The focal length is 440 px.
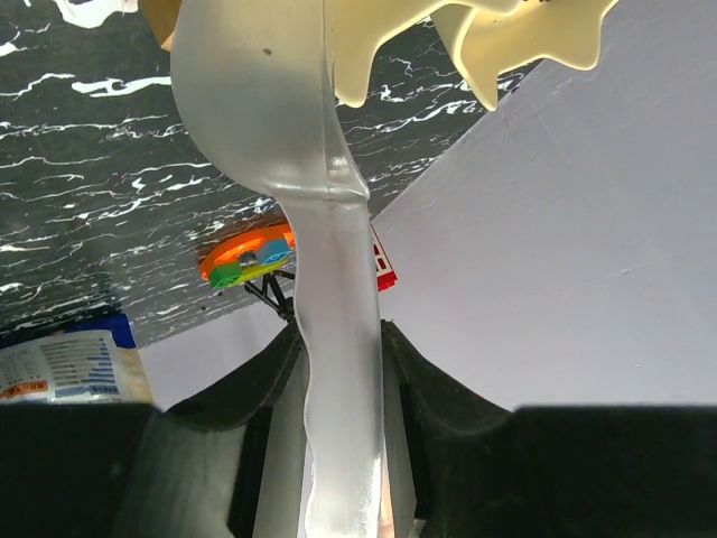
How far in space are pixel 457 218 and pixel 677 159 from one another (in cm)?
27.8

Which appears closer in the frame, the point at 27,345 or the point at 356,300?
the point at 356,300

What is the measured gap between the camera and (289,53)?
11.7 centimetres

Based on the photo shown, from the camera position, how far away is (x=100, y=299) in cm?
52.0

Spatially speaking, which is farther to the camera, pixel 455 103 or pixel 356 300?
pixel 455 103

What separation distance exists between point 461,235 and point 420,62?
0.327m

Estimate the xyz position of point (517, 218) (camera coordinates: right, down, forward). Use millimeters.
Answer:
(207, -68, 543)

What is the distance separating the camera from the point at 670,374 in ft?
1.478

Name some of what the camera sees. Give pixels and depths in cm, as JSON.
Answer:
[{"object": "translucent scoop", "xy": [263, 101], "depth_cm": 11.9}]

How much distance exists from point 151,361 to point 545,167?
850mm

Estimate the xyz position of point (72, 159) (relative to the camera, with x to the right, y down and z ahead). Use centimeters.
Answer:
(-16.8, -6.8, 26.2)

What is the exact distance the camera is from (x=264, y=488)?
2.42 inches

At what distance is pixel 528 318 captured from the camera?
580 millimetres

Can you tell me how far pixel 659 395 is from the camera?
1.530 ft

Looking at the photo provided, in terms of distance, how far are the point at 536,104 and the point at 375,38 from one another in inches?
13.93

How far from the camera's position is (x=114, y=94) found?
0.229 m

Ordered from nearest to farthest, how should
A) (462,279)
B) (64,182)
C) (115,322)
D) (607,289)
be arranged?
1. (64,182)
2. (607,289)
3. (115,322)
4. (462,279)

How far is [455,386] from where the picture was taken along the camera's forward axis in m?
0.088
